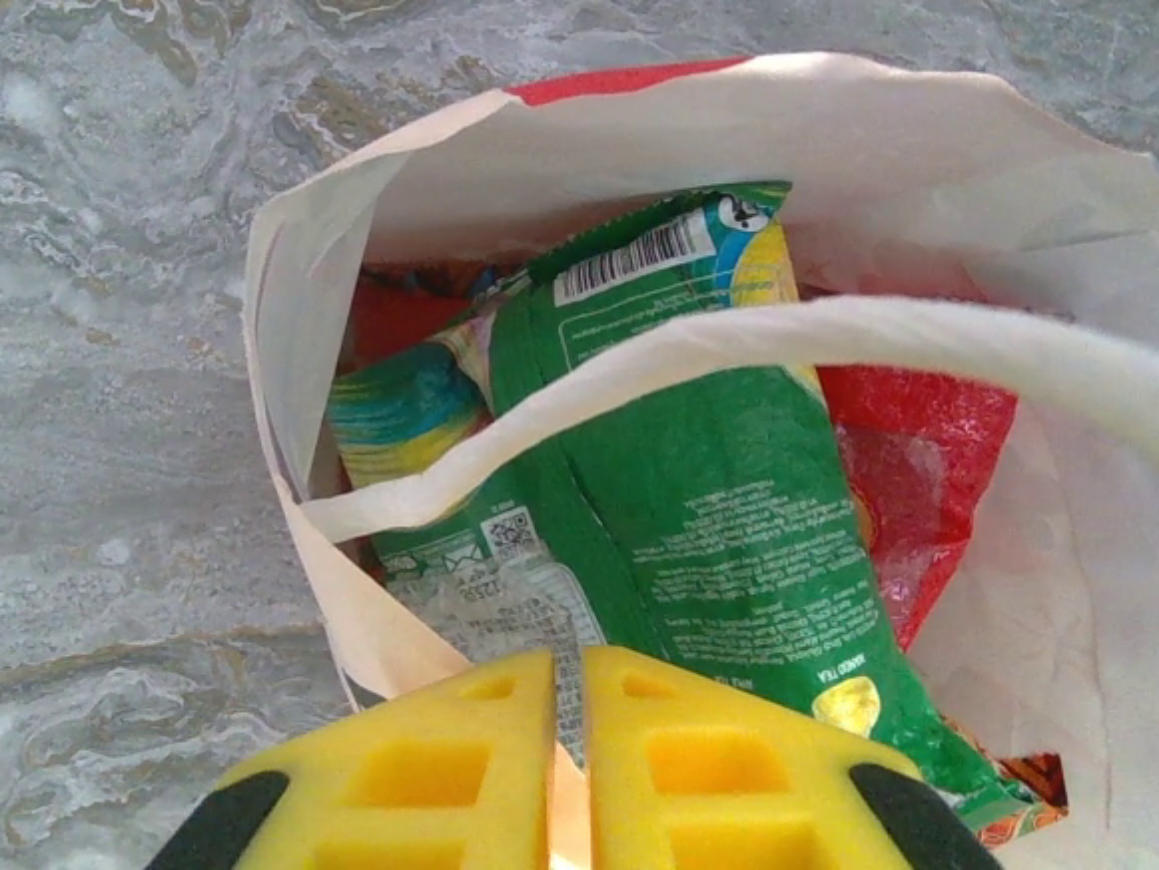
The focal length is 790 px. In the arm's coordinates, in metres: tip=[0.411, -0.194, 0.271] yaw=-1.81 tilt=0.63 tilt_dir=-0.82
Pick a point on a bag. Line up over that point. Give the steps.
Bag: at (1058, 595)
Spot straight below the gripper: (411, 572)
Gap right in the picture ≈ 0.154 m
Gap up in the picture ≈ -0.010 m
Picture right, in the arm's axes = (cos(yaw), sin(yaw)) = (cos(-1.81), sin(-1.81)) = (-0.237, -0.972)
Picture up, in the arm's axes = (-sin(yaw), cos(yaw)) = (0.972, -0.237)
Move = gap right · picture right + gap up · picture up = 0.154 · (-0.237, -0.972) + (-0.010) · (0.972, -0.237) = (-0.046, -0.147) m
Goal = tip + move = (0.411, -0.194) + (-0.046, -0.147) = (0.365, -0.341) m
Length of the move = √((-0.046)² + (-0.147)²) = 0.154 m
Lined up before moving (within 0.02 m)? 0.154 ≥ 0.02, so no
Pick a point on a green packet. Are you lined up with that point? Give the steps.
Green packet: at (677, 529)
Spot straight below the gripper: (411, 572)
Gap right in the picture ≈ 0.043 m
Gap up in the picture ≈ 0.012 m
Picture right, in the arm's axes = (cos(yaw), sin(yaw)) = (cos(-1.81), sin(-1.81)) = (-0.237, -0.972)
Picture up, in the arm's axes = (-sin(yaw), cos(yaw)) = (0.972, -0.237)
Move = gap right · picture right + gap up · picture up = 0.043 · (-0.237, -0.972) + 0.012 · (0.972, -0.237) = (0.001, -0.045) m
Goal = tip + move = (0.411, -0.194) + (0.001, -0.045) = (0.412, -0.239) m
Length of the move = √(0.001² + (-0.045)²) = 0.045 m
Lined up (within 0.02 m)? 0.045 ≥ 0.02, so no
